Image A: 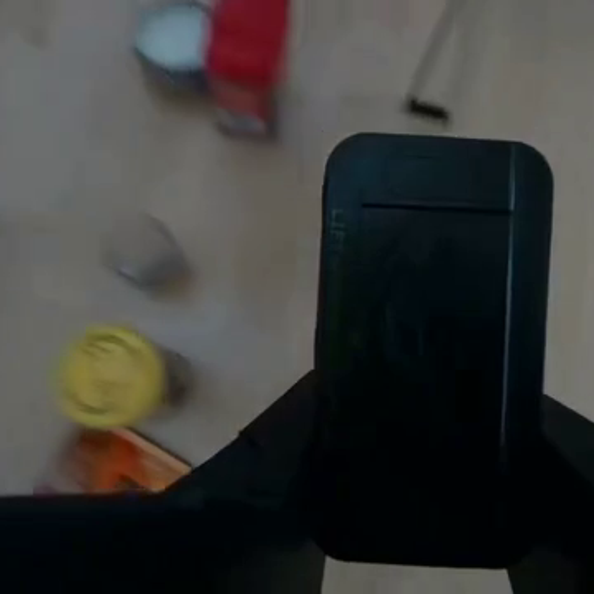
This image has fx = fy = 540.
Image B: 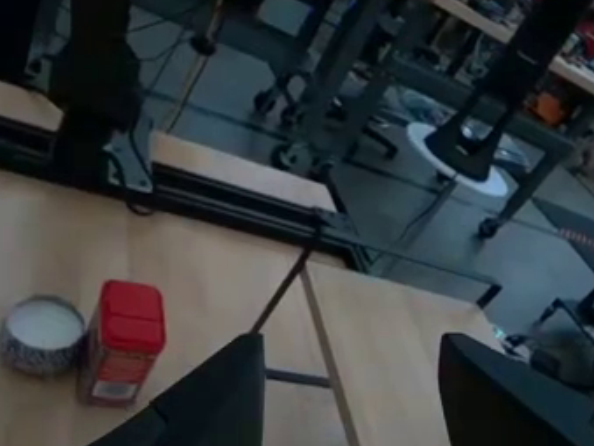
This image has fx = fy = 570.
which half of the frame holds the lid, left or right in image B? Left.
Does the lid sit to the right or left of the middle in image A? Left.
